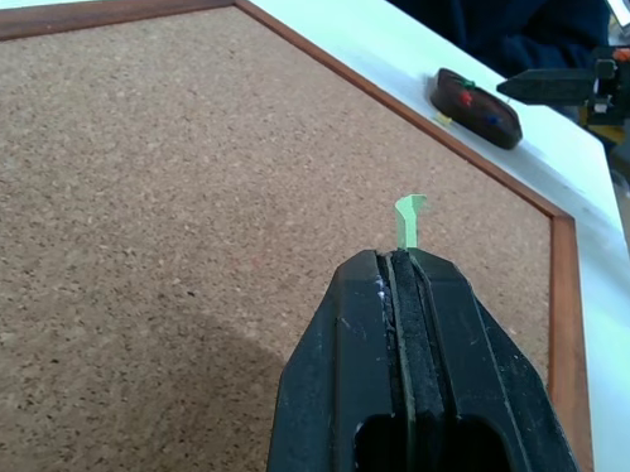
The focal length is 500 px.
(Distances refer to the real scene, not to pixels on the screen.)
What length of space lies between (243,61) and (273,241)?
0.493 ft

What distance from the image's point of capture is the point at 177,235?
0.17 metres

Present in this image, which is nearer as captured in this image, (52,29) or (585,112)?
(52,29)

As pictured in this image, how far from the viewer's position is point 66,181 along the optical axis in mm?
166

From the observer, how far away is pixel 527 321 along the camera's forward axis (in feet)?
0.74

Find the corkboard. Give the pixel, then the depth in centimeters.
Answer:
(131, 240), 16.0 centimeters

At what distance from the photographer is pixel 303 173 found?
23.3 centimetres

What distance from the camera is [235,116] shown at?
0.796 ft

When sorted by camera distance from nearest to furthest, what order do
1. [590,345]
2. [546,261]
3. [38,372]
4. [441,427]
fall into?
1. [441,427]
2. [38,372]
3. [590,345]
4. [546,261]

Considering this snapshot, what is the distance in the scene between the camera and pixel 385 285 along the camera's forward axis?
76 mm

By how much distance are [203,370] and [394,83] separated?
33.1 centimetres

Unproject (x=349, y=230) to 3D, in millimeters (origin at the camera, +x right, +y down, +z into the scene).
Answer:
(15, -2, 216)

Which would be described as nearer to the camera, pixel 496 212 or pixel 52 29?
pixel 52 29

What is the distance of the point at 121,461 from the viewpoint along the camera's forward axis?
0.372ft

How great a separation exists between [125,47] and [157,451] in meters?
0.20

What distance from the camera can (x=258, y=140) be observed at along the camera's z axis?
0.24 meters

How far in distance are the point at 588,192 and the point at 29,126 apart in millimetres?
435

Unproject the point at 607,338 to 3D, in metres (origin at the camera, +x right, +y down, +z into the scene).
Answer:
(0.165, 0.058, 0.268)
